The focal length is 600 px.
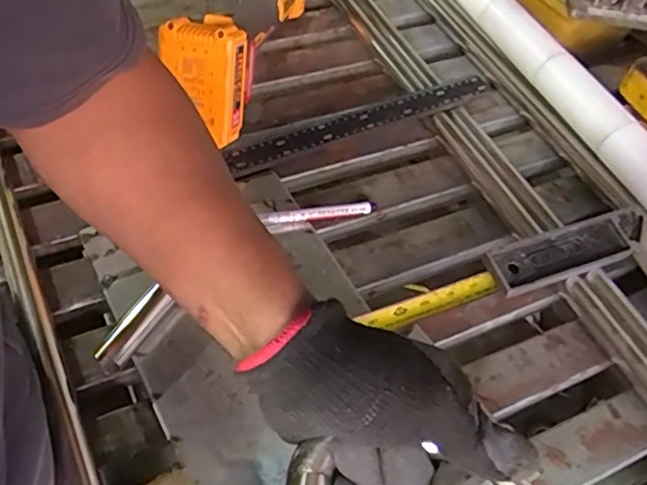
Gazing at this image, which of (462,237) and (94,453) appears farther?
(462,237)

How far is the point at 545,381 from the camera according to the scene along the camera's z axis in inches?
20.05

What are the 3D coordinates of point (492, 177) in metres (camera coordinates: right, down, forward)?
(0.178, -0.068, 0.644)

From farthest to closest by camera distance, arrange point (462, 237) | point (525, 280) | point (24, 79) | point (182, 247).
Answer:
point (462, 237)
point (525, 280)
point (182, 247)
point (24, 79)

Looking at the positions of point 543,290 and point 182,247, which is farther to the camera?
point 543,290

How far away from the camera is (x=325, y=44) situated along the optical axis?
2.614ft

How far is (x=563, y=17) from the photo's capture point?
0.721 metres

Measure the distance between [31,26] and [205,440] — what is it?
0.997 feet

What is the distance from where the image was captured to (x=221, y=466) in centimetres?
43.5

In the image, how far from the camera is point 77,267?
0.529 m

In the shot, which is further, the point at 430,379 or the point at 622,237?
the point at 622,237

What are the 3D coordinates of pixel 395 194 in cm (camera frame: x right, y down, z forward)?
(7.5, -4.9, 63.3)

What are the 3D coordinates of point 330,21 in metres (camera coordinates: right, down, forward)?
(0.008, -0.297, 0.826)

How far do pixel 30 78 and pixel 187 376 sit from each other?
26.4 centimetres

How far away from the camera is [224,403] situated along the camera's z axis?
18.43 inches

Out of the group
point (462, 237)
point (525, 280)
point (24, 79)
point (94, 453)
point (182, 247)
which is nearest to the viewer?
point (24, 79)

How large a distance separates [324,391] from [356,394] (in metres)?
0.016

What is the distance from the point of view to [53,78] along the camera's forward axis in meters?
0.300

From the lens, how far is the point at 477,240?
23.48 inches

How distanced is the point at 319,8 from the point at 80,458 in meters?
0.656

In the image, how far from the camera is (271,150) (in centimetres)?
64.1

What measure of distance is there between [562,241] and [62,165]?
0.427 metres

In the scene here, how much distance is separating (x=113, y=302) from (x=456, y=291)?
302 mm
